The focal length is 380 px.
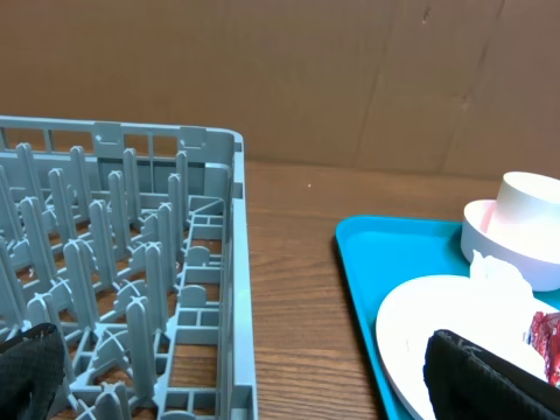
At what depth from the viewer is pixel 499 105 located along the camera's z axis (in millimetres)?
598

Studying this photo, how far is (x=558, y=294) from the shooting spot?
40.2cm

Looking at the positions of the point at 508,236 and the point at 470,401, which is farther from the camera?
the point at 508,236

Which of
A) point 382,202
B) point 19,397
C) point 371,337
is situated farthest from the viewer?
point 382,202

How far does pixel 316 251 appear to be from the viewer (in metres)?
0.421

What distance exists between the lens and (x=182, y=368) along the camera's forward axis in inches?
10.50

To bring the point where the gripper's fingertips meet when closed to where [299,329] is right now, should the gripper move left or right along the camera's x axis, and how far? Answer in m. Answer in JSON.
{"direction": "right", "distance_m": 0.025}

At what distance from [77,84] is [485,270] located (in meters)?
0.578

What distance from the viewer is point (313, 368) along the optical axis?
11.38 inches

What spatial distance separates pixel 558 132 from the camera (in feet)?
2.054

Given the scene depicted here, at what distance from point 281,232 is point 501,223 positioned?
0.744 feet

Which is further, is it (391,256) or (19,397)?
(391,256)

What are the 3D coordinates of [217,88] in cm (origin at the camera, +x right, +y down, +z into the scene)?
(-9.4, -18.1, 55.8)

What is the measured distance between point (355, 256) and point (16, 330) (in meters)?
0.317

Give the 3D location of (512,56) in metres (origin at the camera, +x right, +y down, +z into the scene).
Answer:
(0.327, -0.217, 0.561)

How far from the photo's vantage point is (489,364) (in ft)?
0.256

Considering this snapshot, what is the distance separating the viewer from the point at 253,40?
0.527 m

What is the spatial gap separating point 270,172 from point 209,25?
0.224 metres

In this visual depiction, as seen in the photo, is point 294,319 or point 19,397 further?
point 294,319

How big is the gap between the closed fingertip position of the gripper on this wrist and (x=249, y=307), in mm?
100

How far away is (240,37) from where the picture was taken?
525 millimetres

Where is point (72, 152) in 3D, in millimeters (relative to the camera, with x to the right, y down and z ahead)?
(-213, -59, 371)

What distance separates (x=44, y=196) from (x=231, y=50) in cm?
31.5

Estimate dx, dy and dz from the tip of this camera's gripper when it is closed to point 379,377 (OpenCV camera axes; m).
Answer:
(0.080, 0.085, 0.181)

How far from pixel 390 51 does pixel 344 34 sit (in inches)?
2.76

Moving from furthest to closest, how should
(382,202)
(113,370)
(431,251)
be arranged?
1. (382,202)
2. (431,251)
3. (113,370)

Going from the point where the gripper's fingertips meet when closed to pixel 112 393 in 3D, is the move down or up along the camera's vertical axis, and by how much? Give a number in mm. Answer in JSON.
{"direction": "down", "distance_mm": 66}
